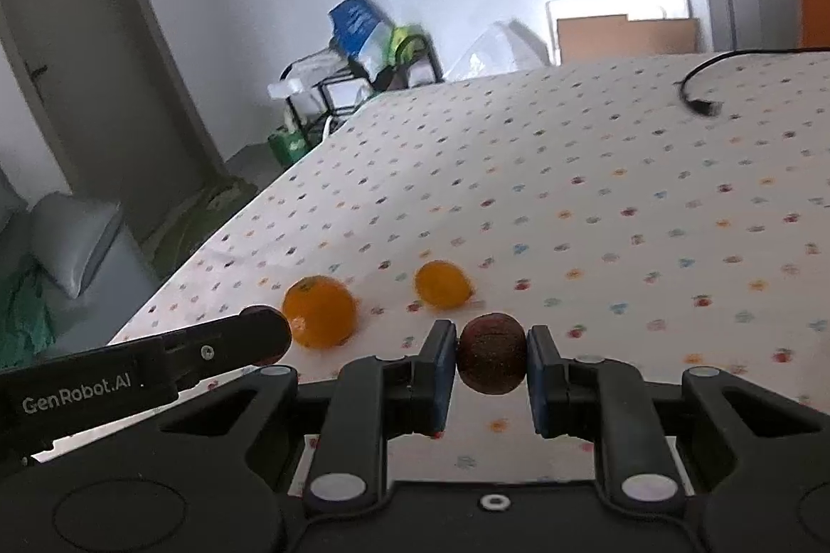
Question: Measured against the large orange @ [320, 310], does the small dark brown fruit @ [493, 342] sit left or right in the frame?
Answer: right

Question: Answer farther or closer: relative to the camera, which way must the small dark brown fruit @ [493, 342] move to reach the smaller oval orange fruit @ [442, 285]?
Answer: farther

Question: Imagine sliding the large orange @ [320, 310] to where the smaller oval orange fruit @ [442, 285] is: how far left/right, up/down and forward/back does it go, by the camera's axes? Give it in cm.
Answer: right 6.0 / up 1.3 / forward 0.9

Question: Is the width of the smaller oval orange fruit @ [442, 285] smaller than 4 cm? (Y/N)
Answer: Y

